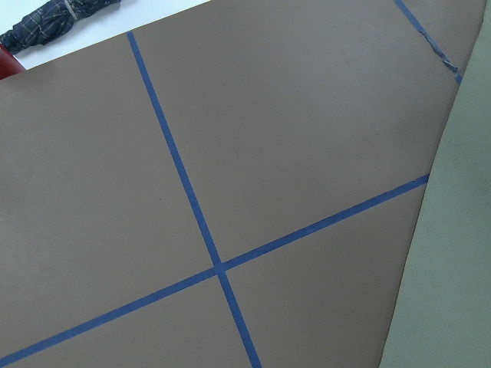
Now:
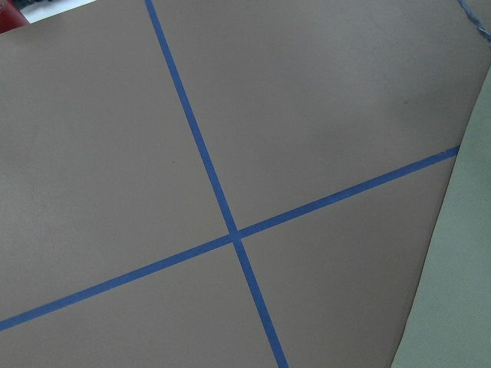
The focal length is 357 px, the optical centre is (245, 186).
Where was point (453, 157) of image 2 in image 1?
[424, 184]
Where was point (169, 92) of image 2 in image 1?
[155, 132]
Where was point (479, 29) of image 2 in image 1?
[444, 62]
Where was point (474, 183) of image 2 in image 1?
[444, 209]
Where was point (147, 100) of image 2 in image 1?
[135, 140]
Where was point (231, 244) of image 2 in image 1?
[216, 276]
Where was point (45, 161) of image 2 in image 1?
[39, 202]
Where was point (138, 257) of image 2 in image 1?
[128, 293]
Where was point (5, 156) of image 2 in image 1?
[1, 199]
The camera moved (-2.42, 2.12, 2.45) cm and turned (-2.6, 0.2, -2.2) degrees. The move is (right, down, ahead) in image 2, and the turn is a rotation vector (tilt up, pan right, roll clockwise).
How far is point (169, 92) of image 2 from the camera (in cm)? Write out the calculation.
In image 1: (155, 132)
Lens distortion: small
Corrected for the turn = (155, 132) rotated by (2.6, -0.2, 2.2) degrees = (155, 112)
Parallax in y = 112 − 92 = 20 px
Pixels from centre = 112 − 186 = -74 px
Depth = (focal length × move down − pixels from centre × move ahead) / parallax = (357 × 2.12 − (-74) × 2.45) / 20 = (756.84 − (-181.3)) / 20 = 938.14 / 20 = 46.9 cm
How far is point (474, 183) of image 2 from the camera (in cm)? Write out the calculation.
In image 1: (444, 209)
Lens distortion: small
Corrected for the turn = (444, 209) rotated by (2.6, -0.2, 2.2) degrees = (441, 200)
Parallax in x = 441 − 474 = -33 px
Pixels from centre = 441 − 245 = 196 px
Depth = (focal length × move right − pixels from centre × move ahead) / parallax = (357 × (-2.42) − 196 × 2.45) / (-33) = (-863.94 − 480.2) / (-33) = -1344.14 / (-33) = 40.7 cm
